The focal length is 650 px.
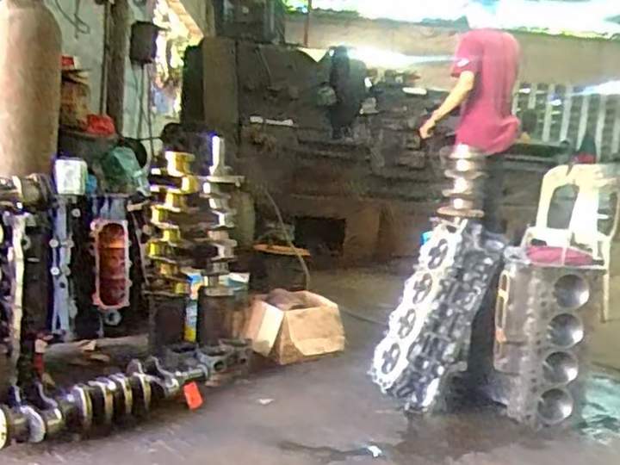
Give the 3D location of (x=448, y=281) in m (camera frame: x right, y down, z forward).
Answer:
(0.369, 0.130, 1.732)

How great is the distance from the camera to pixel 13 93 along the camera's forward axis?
2.03 meters

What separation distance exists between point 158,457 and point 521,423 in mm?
938

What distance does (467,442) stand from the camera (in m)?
1.58

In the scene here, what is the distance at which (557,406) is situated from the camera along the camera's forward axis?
167.6 centimetres

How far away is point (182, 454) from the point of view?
4.641 ft

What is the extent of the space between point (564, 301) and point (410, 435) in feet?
1.68

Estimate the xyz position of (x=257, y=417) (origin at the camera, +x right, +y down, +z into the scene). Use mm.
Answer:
(-134, 467, 1641)

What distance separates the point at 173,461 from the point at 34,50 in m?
1.34

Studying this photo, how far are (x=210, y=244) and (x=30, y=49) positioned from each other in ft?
2.70

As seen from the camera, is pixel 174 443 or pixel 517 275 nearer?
pixel 174 443

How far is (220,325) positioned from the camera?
6.940 ft

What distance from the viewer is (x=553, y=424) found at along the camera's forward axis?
168.7 cm

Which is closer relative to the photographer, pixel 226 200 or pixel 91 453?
pixel 91 453

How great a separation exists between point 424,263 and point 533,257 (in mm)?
289

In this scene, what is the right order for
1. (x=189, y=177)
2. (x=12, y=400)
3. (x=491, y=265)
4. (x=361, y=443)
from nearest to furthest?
(x=12, y=400) → (x=361, y=443) → (x=491, y=265) → (x=189, y=177)

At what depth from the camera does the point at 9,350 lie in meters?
1.58

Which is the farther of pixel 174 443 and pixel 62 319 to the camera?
pixel 62 319

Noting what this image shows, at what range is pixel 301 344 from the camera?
2.04 m

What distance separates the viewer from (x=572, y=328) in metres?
1.64

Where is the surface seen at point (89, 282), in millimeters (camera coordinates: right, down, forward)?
(-745, 168, 2195)

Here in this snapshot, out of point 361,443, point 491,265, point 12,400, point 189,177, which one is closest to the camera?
point 12,400

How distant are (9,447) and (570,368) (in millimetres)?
1333
